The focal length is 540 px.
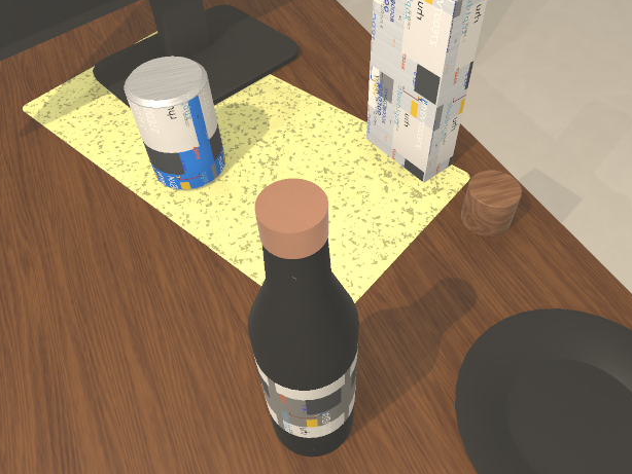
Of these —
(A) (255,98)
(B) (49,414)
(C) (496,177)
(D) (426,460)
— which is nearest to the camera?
(D) (426,460)

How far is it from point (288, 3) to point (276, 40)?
0.370ft

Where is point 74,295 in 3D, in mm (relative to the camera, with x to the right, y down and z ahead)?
(-211, 51, 474)

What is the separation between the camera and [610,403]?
395mm

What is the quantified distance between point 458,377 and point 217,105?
16.13 inches

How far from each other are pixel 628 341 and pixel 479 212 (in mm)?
153

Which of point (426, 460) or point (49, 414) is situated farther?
point (49, 414)

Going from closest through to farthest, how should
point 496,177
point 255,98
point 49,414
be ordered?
point 49,414
point 496,177
point 255,98

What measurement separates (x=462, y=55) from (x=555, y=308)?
8.58 inches

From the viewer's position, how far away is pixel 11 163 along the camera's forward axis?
582mm

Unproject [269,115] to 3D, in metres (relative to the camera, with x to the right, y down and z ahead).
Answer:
(-0.053, -0.138, 0.617)

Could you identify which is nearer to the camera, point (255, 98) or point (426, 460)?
point (426, 460)

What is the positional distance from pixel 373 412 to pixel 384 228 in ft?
0.577

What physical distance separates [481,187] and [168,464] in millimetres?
337

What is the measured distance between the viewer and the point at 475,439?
14.69 inches

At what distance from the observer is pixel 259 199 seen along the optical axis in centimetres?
22.3

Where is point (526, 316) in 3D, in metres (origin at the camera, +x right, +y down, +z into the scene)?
(0.166, 0.062, 0.430)

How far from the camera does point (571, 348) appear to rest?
0.419 metres

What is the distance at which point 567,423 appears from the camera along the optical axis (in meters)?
0.387

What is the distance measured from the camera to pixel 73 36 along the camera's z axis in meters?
0.738

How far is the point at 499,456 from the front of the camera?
14.50 inches

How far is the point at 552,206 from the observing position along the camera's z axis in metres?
1.401
